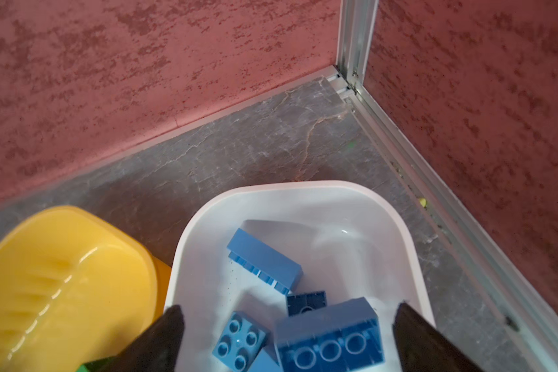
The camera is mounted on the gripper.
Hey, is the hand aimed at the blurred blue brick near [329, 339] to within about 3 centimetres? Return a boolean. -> false
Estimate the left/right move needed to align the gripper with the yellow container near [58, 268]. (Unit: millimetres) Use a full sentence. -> The lateral move that lines the hand up with the yellow container near [58, 268] is 224 millimetres to the left.
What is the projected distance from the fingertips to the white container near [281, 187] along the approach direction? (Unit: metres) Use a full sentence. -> Measured along the approach axis, the fingertips are short of the white container near [281, 187] by 0.095 metres.
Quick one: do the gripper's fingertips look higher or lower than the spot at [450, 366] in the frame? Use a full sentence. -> In the frame, the gripper's fingertips appear higher than the spot at [450, 366].
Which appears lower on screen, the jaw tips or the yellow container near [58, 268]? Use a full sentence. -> In the picture, the jaw tips appear lower than the yellow container near [58, 268].
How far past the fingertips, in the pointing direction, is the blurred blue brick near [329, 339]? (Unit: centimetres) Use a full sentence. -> The gripper's remaining advance to be level with the blurred blue brick near [329, 339] is 1.4 centimetres.
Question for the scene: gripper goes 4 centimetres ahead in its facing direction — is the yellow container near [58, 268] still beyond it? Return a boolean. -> true
